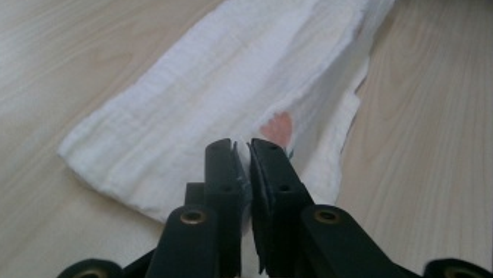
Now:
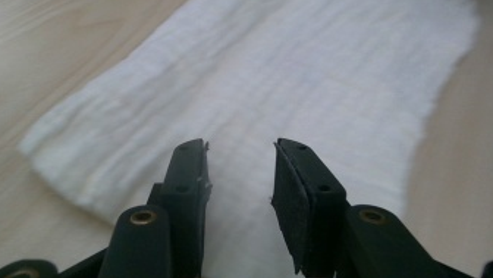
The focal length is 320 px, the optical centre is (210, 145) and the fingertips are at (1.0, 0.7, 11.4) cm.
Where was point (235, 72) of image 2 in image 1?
[222, 88]
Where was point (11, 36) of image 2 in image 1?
[46, 72]
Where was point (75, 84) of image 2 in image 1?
[97, 103]
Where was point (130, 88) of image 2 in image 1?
[139, 104]
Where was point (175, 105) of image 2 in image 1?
[174, 115]
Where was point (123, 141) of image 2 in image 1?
[134, 144]
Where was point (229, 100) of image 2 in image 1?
[218, 110]
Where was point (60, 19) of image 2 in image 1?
[83, 57]
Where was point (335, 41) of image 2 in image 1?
[308, 57]
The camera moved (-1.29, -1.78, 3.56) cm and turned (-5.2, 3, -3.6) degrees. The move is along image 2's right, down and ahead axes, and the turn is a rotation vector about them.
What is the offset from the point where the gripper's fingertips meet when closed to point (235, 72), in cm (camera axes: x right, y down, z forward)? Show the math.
Match in image 1: (222, 88)
Lens distortion: small
Corrected for the turn = (222, 88) rotated by (5.2, -3, 3.6) degrees = (210, 58)
Shift in x = 210 − 235 = -25 px
Pixels from centre = 210 − 210 = 0 px
Depth = (focal length × move right − pixels from centre × move ahead) ÷ shift = (320 × (-1.29) − 0 × 3.56) ÷ (-25) = (-412.8 − 0) ÷ (-25) = -412.8 ÷ (-25) = 16.5 cm
Right of the camera = (x − centre x) × depth ÷ focal length = (235 − 210) × 16.5 ÷ 320 = 1.3 cm
Down from the camera = (y − centre y) × depth ÷ focal length = (72 − 145) × 16.5 ÷ 320 = -3.8 cm
Offset = (right, down, depth) − fingertips = (1.3, -3.8, 16.5) − (1.0, 0.7, 11.4) = (0.3, -4.5, 5.1) cm
Between the fingers? no
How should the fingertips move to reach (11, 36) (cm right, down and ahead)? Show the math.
Match in image 1: (46, 72)
Lens distortion: small
Corrected for the turn = (46, 72) rotated by (5.2, -3, 3.6) degrees = (26, 27)
Shift in x = 26 − 11 = 15 px
Pixels from centre = 26 − 210 = -184 px
Depth = (focal length × move right − pixels from centre × move ahead) ÷ shift = (320 × (-1.29) − (-184) × 3.56) ÷ 15 = (-412.8 − (-655.04)) ÷ 15 = 242.24 ÷ 15 = 16.1 cm
Right of the camera = (x − centre x) × depth ÷ focal length = (11 − 210) × 16.1 ÷ 320 = -10.0 cm
Down from the camera = (y − centre y) × depth ÷ focal length = (36 − 145) × 16.1 ÷ 320 = -5.5 cm
Offset = (right, down, depth) − fingertips = (-10.0, -5.5, 16.1) − (1.0, 0.7, 11.4) = (-11.0, -6.2, 4.7) cm
Between the fingers? no
